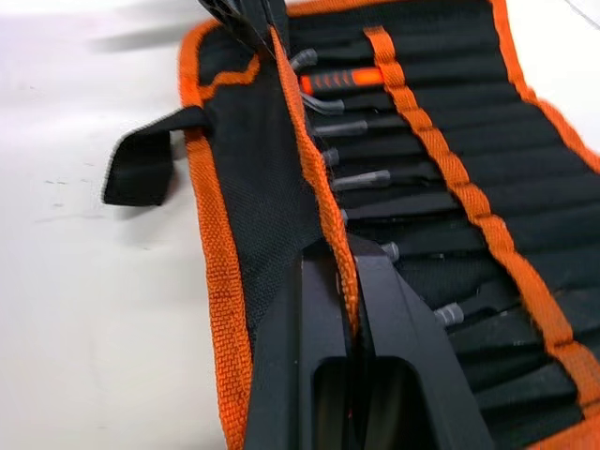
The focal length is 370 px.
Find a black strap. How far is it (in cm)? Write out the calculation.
Pixel: (142, 169)
Edge pixels: (122, 139), (174, 167)
Span in pixels = √((174 − 122)² + (167 − 139)²) = 59 px
Physical span ≈ 2.2 cm
Distance = focal length × physical span / span in pixels = 370 × 2.2 / 59 = 13.8 cm
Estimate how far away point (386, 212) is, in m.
0.139
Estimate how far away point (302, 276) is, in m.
0.070
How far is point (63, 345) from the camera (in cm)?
11.4
